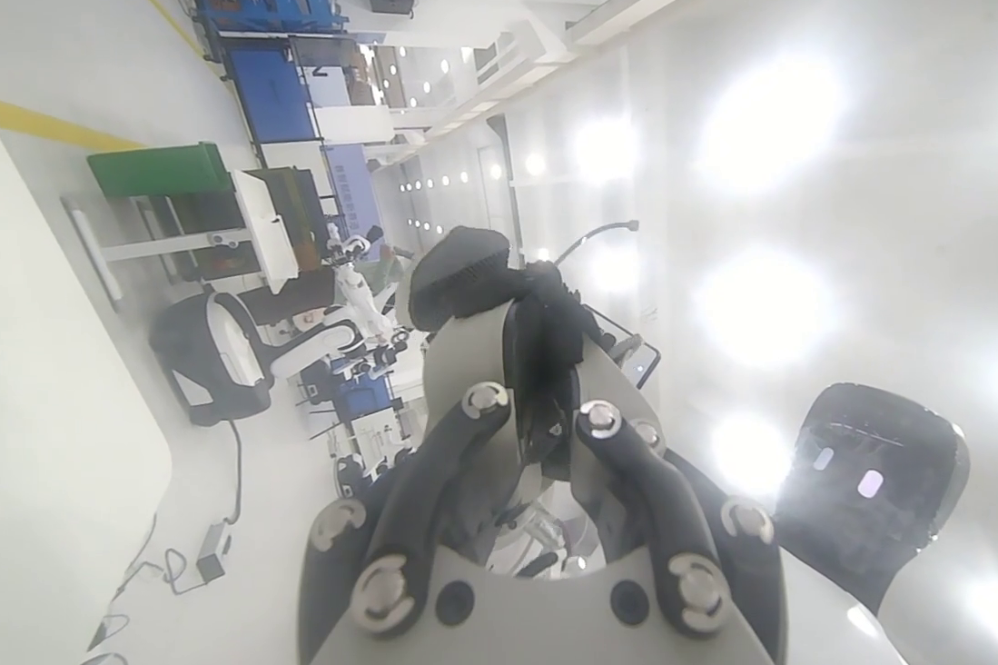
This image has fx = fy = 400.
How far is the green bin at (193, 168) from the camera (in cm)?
192.2
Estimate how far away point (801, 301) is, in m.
5.931
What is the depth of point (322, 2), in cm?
549.9
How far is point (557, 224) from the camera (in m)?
10.851
